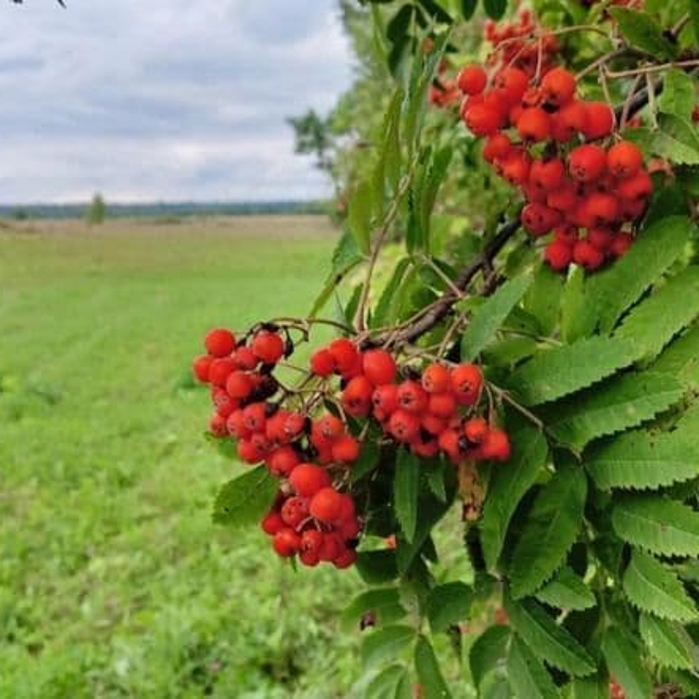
Relative to the camera, the cluster of red berries seen at 282,448 sits at a depth of 0.289 m.
